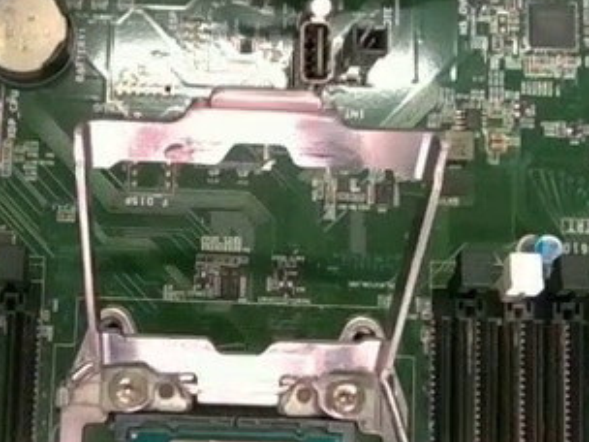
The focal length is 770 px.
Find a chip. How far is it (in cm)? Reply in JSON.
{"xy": [553, 18], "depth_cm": 17.9}
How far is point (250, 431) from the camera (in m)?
0.164
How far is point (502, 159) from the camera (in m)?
0.176
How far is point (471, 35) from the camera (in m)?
0.179
